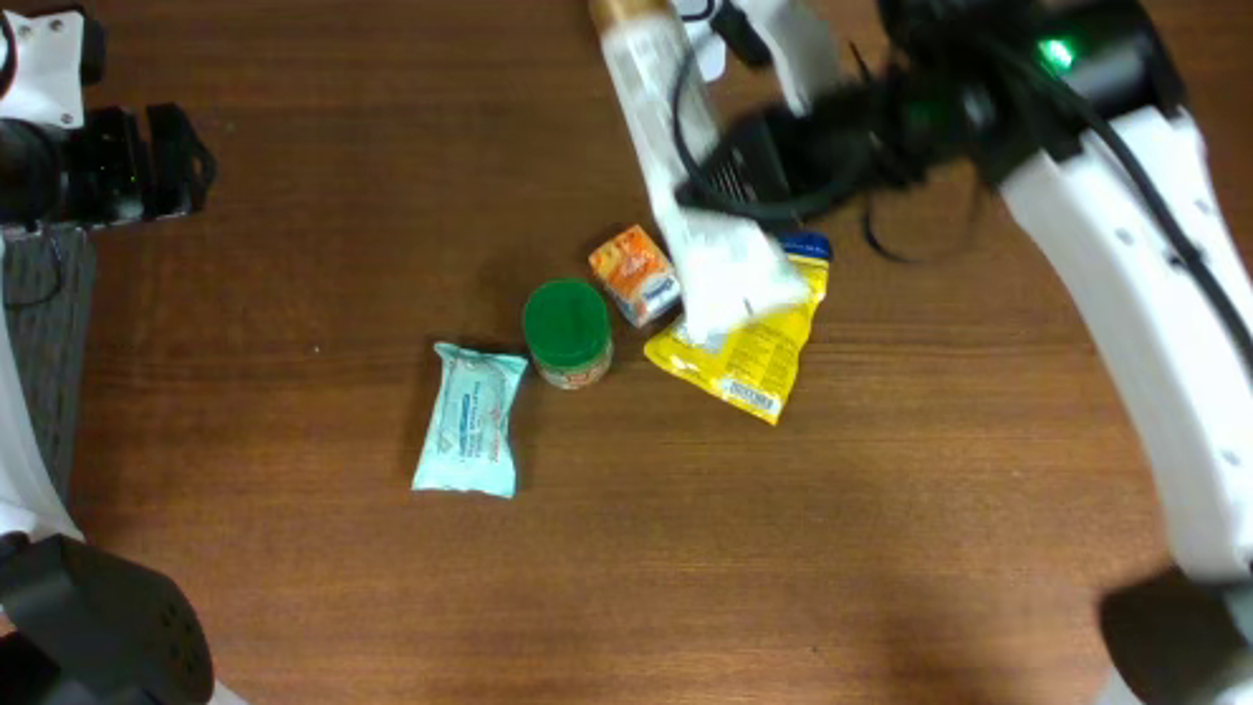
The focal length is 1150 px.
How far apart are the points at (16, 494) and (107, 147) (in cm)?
29.3
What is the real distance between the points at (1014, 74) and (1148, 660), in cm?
25.3
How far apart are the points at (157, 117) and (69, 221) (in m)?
0.08
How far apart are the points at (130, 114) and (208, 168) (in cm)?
8.5
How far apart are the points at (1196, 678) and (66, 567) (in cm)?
43.0
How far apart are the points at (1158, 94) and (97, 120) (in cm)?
56.4
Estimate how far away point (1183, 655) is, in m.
0.46
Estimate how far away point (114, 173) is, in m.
0.67
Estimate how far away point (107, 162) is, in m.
0.67
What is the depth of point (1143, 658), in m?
0.49
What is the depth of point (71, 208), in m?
0.66
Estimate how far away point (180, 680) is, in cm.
47.2
